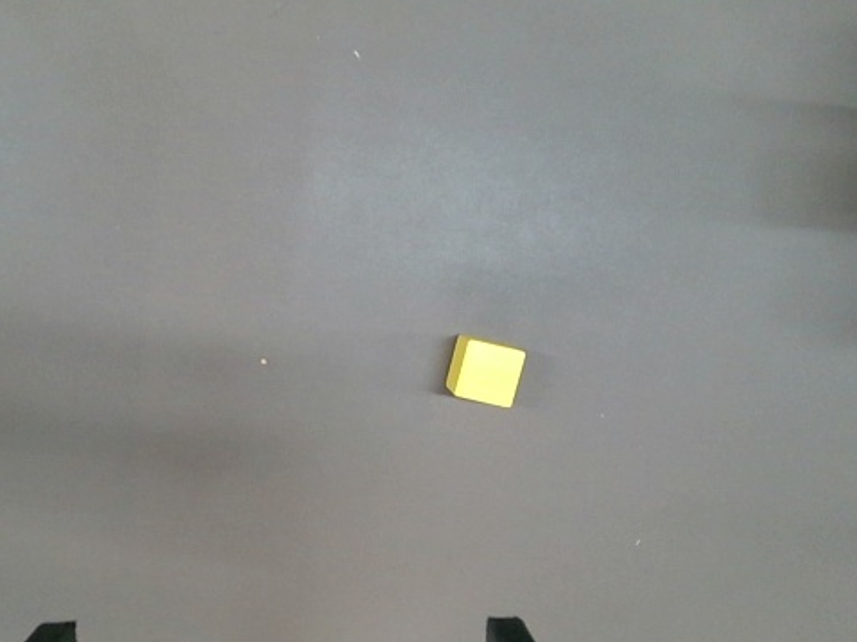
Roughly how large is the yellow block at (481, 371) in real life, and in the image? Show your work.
Real size ≈ 5.6 cm
Endpoints: (452, 364), (519, 380)
Apparent size = √((519 − 452)² + (380 − 364)²) = 69 px
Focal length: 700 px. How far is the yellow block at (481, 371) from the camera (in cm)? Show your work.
Distance = focal length × real size / apparent size = 700 × 5.6 / 69 = 56.8 cm
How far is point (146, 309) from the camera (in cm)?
62.0
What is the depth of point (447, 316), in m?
0.616
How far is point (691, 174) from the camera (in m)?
0.591
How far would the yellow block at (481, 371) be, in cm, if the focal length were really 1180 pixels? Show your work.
Distance = focal length × real size / apparent size = 1180 × 5.6 / 69 = 95.8 cm
